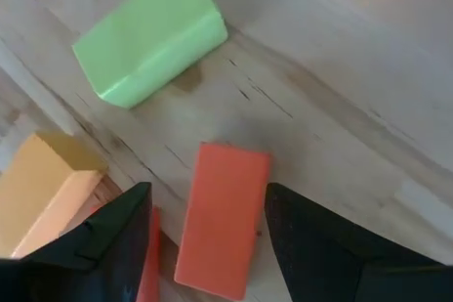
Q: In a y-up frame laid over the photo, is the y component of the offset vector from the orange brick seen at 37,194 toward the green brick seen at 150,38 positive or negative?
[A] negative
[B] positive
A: [B] positive
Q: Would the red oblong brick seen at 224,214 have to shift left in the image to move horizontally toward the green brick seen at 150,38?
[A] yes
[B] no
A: [A] yes
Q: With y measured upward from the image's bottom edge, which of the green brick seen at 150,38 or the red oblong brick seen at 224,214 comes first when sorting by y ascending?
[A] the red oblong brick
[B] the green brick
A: [A] the red oblong brick
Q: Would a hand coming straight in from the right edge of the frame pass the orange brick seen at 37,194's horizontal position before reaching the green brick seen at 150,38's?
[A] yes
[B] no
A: [B] no
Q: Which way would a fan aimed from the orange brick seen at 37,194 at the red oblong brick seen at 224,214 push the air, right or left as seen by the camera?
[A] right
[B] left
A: [A] right
